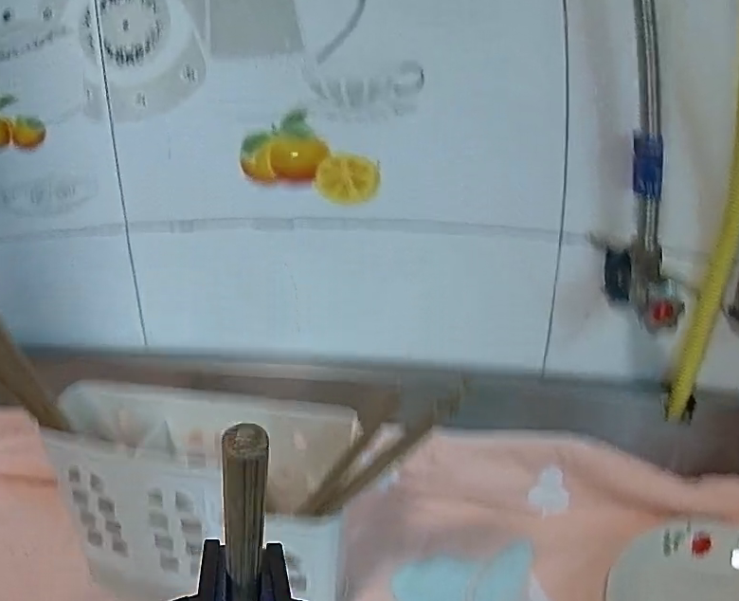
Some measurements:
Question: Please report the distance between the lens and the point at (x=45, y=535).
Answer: That's 39.6 cm.

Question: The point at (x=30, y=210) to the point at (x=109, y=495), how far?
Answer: Around 26.3 cm.

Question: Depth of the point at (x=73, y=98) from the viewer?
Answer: About 39.1 cm from the camera.

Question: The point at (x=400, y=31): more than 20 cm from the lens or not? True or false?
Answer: True.

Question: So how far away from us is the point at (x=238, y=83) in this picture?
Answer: 38.6 cm from the camera.

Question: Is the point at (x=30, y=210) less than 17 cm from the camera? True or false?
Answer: False.

